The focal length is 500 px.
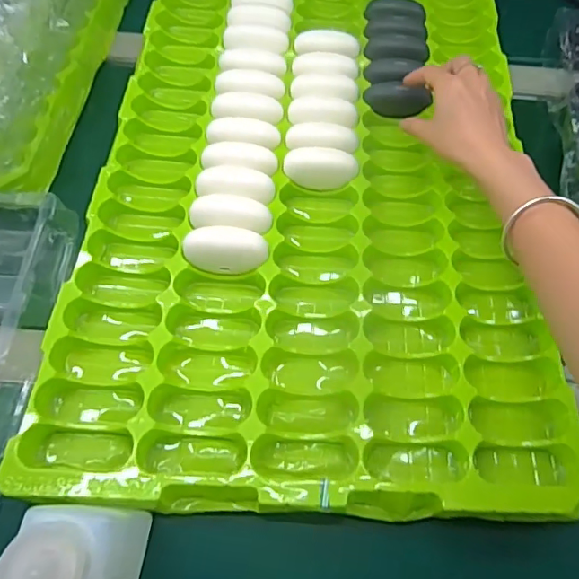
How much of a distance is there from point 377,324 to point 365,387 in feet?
0.205

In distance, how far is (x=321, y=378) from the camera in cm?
40.1

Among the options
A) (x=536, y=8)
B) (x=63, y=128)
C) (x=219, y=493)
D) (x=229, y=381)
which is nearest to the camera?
(x=219, y=493)

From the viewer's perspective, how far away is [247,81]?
487mm

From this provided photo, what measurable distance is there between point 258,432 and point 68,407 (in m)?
0.146

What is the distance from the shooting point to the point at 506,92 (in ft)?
1.570

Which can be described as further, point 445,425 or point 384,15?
point 384,15

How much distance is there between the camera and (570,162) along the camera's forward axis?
0.439 meters

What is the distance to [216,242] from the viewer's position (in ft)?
1.379

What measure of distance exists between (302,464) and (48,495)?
0.162 meters

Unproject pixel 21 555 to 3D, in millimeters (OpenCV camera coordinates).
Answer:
(-126, 125, 272)

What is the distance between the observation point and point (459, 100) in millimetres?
381

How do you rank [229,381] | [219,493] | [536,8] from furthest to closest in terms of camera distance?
1. [536,8]
2. [229,381]
3. [219,493]

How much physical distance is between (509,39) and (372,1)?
6.98 inches

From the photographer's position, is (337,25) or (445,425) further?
(337,25)

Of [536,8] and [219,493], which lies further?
[536,8]

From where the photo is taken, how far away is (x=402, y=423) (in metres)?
0.382

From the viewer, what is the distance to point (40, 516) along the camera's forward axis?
0.298 metres

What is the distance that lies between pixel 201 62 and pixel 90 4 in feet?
0.460

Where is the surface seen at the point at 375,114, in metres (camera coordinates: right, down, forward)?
(0.089, -0.179, 0.487)

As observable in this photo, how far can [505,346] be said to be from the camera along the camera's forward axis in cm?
40.2

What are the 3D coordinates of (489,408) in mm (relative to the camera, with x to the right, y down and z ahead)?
(154, 89, 381)

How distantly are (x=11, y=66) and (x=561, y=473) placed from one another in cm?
51.1
